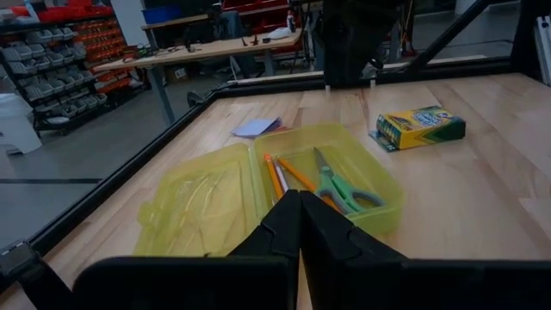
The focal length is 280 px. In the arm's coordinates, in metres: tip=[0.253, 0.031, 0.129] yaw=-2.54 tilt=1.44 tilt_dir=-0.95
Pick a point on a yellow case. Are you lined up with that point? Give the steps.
Yellow case: at (213, 201)
Where the gripper would land if lowered straight down: below the picture
Error right in the picture ~ -0.119 m
Error up in the picture ~ 0.210 m
Picture right, in the arm's axes = (cos(yaw), sin(yaw)) = (cos(-2.54), sin(-2.54)) = (-0.824, -0.566)
Picture up, in the arm's axes = (-sin(yaw), cos(yaw)) = (0.566, -0.824)
Move = error right * picture right + error up * picture up = -0.119 * (-0.824, -0.566) + 0.210 * (0.566, -0.824) = (0.217, -0.106) m
Goal = tip + move = (0.253, 0.031) + (0.217, -0.106) = (0.470, -0.075) m
Distance to move = sqrt(0.217**2 + (-0.106)**2) = 0.242 m
Lined up (within 0.02 m)? 0.242 >= 0.02, so no
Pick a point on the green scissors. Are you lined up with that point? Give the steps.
Green scissors: at (336, 189)
Where the gripper would land if lowered straight down: below the picture
Error right in the picture ~ 0.040 m
Error up in the picture ~ 0.189 m
Picture right, in the arm's axes = (cos(yaw), sin(yaw)) = (cos(-2.54), sin(-2.54)) = (-0.824, -0.566)
Picture up, in the arm's axes = (-sin(yaw), cos(yaw)) = (0.566, -0.824)
Move = error right * picture right + error up * picture up = 0.040 * (-0.824, -0.566) + 0.189 * (0.566, -0.824) = (0.074, -0.178) m
Goal = tip + move = (0.253, 0.031) + (0.074, -0.178) = (0.327, -0.147) m
Distance to move = sqrt(0.074**2 + (-0.178)**2) = 0.193 m
Lined up (within 0.02 m)? 0.193 >= 0.02, so no
